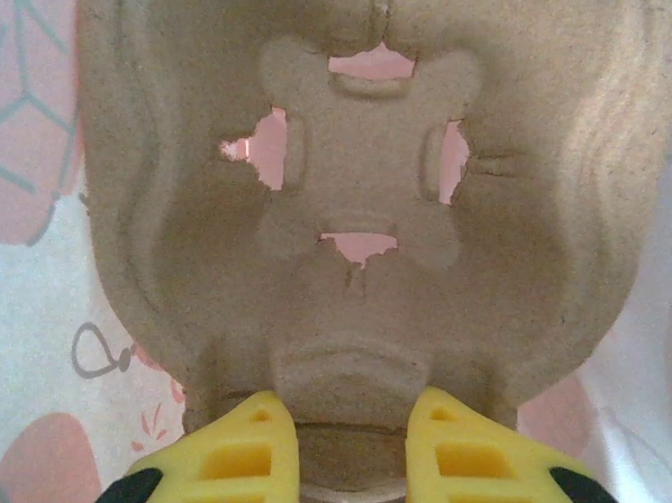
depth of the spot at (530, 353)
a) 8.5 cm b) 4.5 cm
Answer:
a) 8.5 cm
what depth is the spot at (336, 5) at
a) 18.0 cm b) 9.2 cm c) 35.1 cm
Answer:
b) 9.2 cm
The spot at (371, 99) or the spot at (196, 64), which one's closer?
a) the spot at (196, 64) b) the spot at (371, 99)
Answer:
a) the spot at (196, 64)
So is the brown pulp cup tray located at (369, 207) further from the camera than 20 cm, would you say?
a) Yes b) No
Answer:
b) No
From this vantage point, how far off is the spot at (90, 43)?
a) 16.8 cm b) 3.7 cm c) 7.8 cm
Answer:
c) 7.8 cm
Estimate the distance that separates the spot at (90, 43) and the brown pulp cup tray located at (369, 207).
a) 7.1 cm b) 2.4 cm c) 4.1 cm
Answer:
a) 7.1 cm
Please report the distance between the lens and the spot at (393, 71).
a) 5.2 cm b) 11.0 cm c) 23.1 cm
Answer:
b) 11.0 cm
